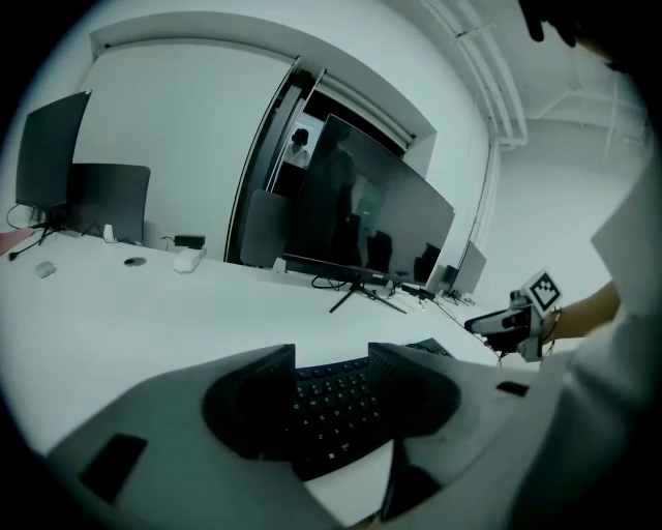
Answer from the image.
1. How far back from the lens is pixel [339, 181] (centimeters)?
roughly 34.5 cm
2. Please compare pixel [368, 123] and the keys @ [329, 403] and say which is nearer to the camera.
the keys @ [329, 403]
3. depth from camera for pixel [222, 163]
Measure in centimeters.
roughly 49.4 cm
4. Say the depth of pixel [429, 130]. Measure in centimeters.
roughly 70.1 cm
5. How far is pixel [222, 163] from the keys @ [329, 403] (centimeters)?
roughly 80.6 cm
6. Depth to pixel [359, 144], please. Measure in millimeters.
roughly 323 mm
